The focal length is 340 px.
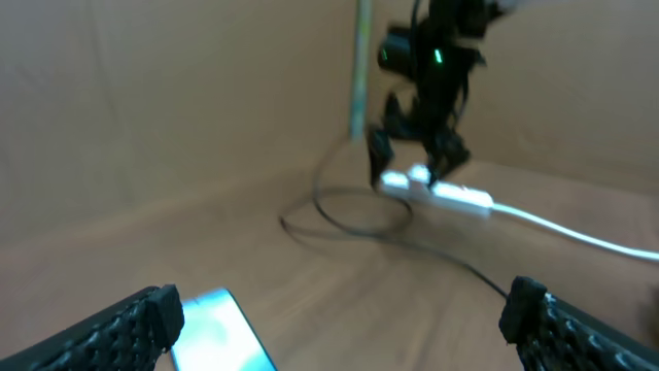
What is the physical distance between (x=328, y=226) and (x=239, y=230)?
0.133m

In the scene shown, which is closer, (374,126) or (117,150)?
(374,126)

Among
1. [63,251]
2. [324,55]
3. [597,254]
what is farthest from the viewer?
[324,55]

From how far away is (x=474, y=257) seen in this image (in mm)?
460

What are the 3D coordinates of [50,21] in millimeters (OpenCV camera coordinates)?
(-396, -235, 470)

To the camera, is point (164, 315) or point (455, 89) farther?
point (455, 89)

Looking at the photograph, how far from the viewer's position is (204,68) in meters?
0.667

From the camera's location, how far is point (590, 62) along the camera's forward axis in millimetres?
718

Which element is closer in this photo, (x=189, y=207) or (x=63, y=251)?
(x=63, y=251)

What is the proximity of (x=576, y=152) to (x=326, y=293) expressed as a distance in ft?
2.417

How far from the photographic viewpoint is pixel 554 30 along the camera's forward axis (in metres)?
0.739

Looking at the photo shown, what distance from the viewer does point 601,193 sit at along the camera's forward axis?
0.692 metres

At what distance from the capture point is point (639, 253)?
488 mm

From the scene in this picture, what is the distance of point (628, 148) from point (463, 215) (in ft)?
1.538

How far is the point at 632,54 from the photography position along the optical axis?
2.219ft

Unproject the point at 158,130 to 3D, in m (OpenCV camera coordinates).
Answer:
(-0.324, -0.106, 0.626)

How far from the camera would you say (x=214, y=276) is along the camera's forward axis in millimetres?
397

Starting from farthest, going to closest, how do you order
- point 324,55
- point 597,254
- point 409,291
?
point 324,55, point 597,254, point 409,291

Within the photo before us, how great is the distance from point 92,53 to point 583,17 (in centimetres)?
94.1

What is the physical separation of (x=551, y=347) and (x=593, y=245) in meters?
0.551

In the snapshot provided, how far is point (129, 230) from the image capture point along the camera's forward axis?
0.476 meters

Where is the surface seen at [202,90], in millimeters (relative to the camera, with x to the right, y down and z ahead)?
(-259, -195, 675)

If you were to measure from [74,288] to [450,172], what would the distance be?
1.658 ft
